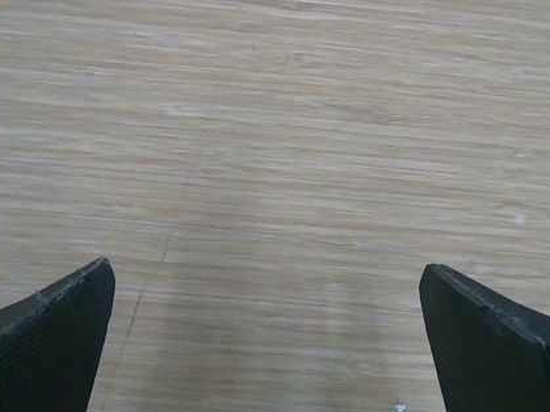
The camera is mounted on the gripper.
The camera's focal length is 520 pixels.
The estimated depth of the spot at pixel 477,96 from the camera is ten inches.
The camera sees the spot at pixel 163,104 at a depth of nine inches.
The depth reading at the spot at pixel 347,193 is nine inches.
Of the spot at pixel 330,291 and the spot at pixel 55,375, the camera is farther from the spot at pixel 330,291.
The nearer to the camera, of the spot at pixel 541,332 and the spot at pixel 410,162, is the spot at pixel 541,332.
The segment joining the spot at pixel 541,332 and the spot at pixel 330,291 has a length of four inches.
